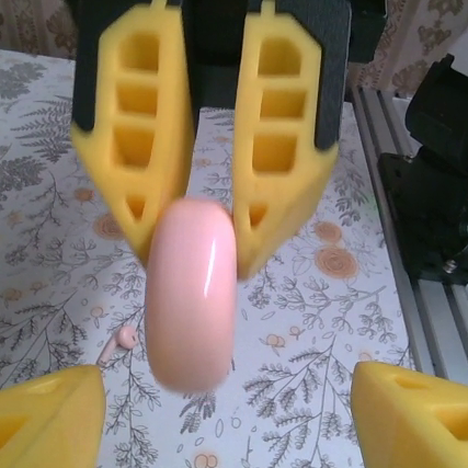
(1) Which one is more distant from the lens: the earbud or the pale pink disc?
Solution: earbud
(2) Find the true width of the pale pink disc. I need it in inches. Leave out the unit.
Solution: 0.8
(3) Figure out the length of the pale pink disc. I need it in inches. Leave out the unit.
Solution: 1.8
